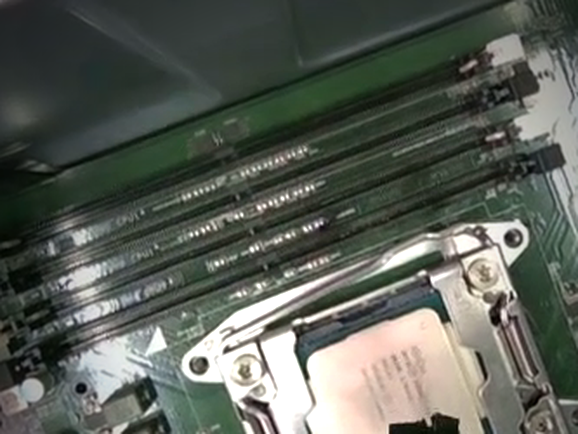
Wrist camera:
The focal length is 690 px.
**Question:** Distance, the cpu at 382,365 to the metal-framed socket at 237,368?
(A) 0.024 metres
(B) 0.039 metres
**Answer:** B

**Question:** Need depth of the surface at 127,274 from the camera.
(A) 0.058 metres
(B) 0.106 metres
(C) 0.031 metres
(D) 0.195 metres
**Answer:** D

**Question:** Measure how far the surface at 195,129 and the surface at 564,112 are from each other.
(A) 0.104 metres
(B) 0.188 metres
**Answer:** A

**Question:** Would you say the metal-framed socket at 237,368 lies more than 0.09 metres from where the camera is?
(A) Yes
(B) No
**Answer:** A

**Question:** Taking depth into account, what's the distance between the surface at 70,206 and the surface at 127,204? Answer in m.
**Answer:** 0.015 metres.

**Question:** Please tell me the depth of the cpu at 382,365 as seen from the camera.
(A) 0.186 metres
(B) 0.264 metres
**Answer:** A

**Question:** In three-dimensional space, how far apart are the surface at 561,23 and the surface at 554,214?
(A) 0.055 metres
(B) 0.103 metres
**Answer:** A

